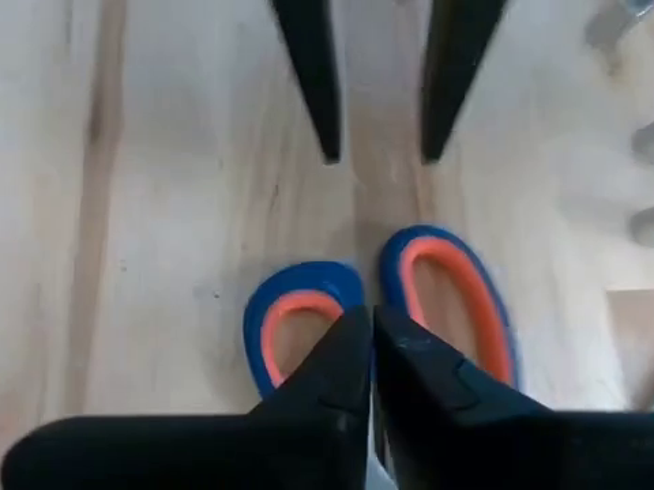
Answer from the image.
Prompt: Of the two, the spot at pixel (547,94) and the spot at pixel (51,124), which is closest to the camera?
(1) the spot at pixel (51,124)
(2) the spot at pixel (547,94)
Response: 1

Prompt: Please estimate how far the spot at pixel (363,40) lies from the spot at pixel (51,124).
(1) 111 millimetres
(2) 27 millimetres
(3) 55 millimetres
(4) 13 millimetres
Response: 1

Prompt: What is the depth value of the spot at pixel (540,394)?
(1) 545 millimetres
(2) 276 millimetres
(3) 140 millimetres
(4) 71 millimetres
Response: 3

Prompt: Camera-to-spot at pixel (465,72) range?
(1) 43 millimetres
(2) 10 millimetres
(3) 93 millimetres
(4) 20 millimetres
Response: 3

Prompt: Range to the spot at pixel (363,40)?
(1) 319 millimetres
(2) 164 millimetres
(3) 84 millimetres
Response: 2

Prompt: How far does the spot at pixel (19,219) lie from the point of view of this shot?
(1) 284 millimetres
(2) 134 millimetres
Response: 2

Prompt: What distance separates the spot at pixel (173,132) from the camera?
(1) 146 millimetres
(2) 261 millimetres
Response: 1

